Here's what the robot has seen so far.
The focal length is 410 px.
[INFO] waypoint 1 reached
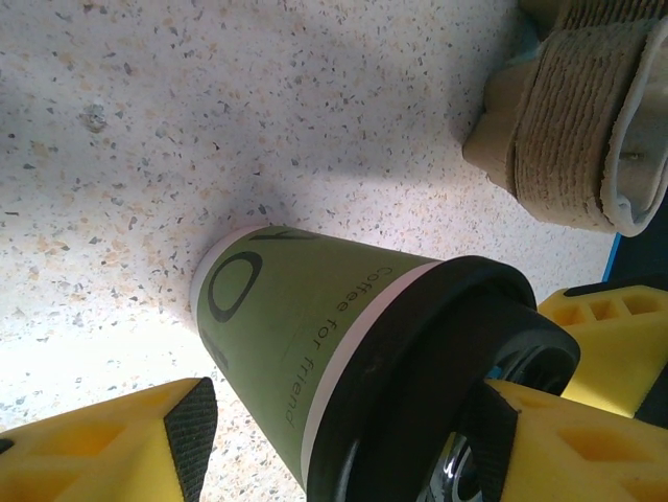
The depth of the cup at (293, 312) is one hundred twelve millimetres.
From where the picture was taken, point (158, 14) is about one hundred thirty-five millimetres away.
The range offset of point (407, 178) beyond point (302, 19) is seventy-one millimetres.
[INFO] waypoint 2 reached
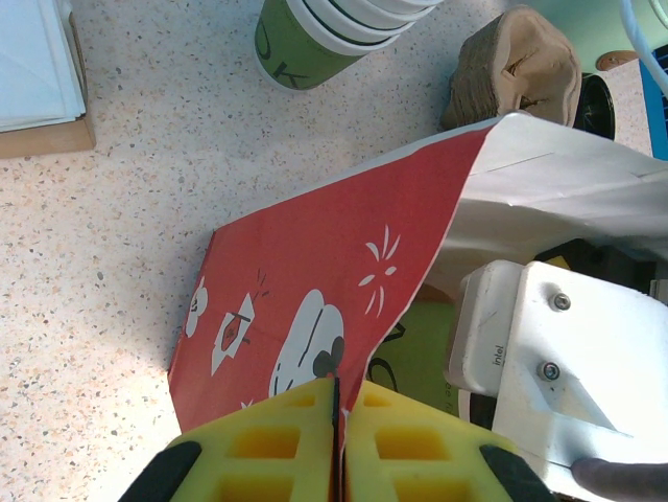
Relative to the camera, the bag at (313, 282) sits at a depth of one hundred fourteen millimetres.
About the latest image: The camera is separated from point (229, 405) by one hundred forty-five millimetres.
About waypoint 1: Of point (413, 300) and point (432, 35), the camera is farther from point (432, 35).
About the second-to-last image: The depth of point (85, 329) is one hundred forty-five millimetres.
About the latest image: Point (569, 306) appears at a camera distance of one hundred seventeen millimetres.
